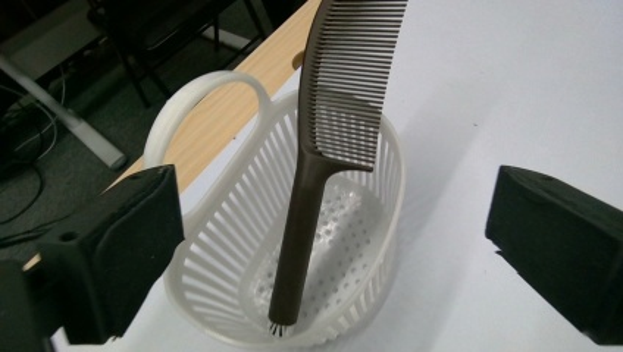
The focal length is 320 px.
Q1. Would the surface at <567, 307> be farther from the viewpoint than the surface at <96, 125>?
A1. no

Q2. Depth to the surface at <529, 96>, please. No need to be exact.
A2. about 277 millimetres

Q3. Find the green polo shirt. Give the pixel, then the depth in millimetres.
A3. not visible

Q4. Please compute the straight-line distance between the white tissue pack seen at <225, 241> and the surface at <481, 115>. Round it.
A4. can't see any white tissue pack

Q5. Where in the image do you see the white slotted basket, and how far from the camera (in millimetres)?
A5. <212, 257>, 176 millimetres

